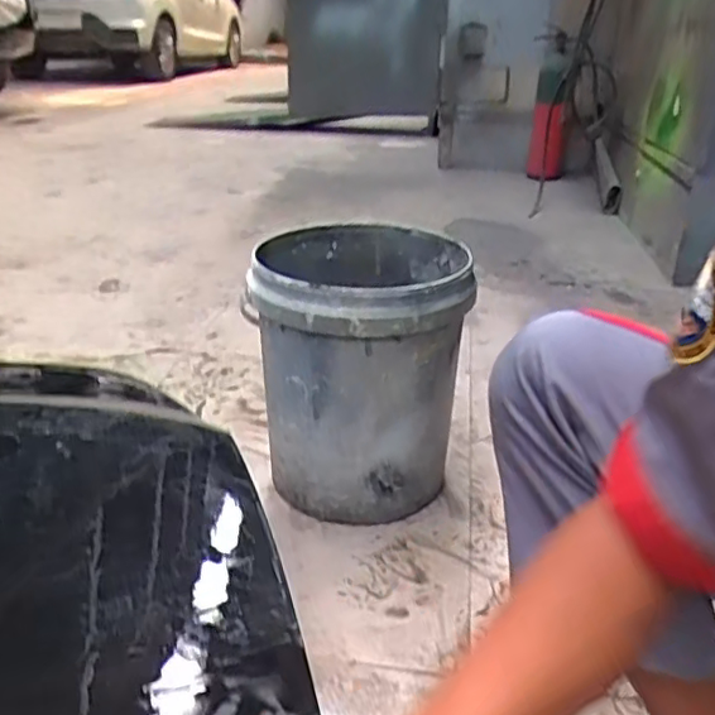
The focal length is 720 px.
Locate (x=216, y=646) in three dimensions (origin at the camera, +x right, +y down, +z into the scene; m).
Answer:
(-0.100, 0.206, 0.517)

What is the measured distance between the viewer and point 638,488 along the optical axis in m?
0.383

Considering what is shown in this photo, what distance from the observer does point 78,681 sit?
1.549 ft

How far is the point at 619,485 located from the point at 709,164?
67.44 inches

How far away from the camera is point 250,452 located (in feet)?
4.022

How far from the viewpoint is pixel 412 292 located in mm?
895

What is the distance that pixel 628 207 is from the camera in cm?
248.4

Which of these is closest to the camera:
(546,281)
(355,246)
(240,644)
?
(240,644)

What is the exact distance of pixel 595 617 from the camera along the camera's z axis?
1.256 feet

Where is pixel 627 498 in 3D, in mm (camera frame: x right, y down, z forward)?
(146, 76, 392)

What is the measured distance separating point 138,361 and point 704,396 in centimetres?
137.8

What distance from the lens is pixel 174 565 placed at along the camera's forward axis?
0.594m

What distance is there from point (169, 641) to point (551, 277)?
1776mm

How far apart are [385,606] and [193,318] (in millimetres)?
1072

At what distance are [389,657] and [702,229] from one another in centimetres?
155.7

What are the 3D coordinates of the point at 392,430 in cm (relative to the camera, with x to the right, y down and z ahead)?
(4.7, 9.8, 97.4)

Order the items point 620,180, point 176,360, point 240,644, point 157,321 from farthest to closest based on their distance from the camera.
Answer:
1. point 620,180
2. point 157,321
3. point 176,360
4. point 240,644

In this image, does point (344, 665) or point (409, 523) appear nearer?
point (344, 665)

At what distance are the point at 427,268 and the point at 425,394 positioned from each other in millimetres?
232

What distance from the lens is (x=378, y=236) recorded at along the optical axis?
1149 millimetres

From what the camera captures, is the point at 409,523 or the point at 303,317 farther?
the point at 409,523

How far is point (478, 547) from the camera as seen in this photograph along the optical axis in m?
1.010

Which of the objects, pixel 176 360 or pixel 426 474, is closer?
pixel 426 474
